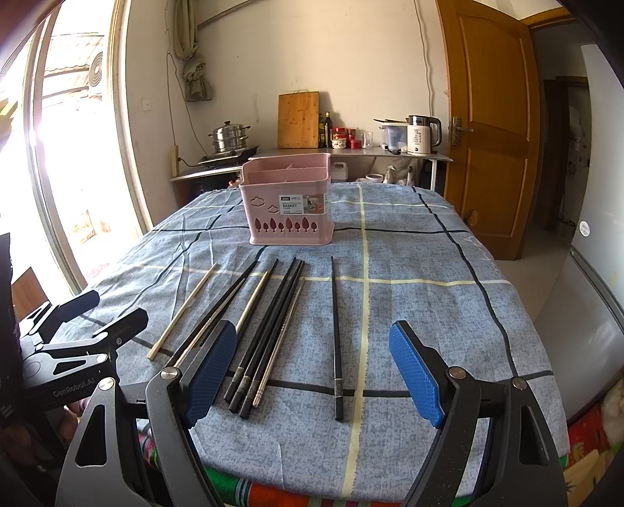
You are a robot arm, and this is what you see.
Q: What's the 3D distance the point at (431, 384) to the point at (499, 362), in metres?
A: Approximately 0.191 metres.
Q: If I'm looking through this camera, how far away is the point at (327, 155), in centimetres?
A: Roughly 40.5 centimetres.
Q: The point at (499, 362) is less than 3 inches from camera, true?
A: no
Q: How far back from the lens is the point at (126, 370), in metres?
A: Its depth is about 0.194 metres.
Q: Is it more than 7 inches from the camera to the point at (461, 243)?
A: yes
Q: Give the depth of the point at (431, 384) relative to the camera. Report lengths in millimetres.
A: It's roughly 66 millimetres from the lens.
